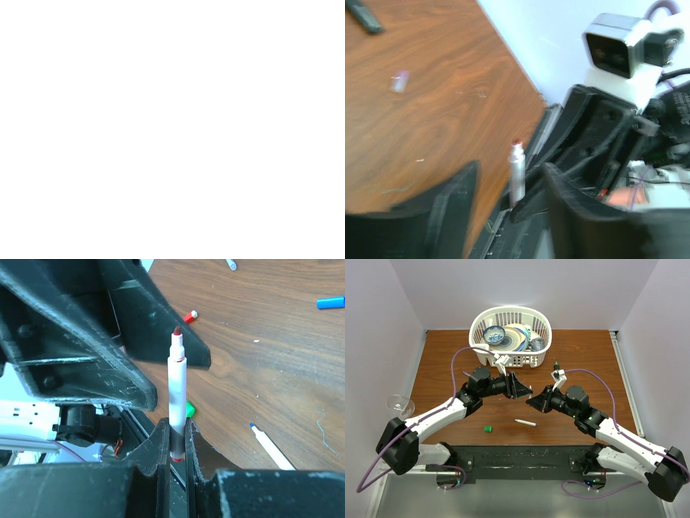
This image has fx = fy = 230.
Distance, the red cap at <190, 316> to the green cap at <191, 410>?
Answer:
My estimate is 0.194 m.
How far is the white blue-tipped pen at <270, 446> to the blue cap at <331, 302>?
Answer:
Somewhere around 0.195 m.
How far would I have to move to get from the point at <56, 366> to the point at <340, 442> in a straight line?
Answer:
It comes to 0.281 m.
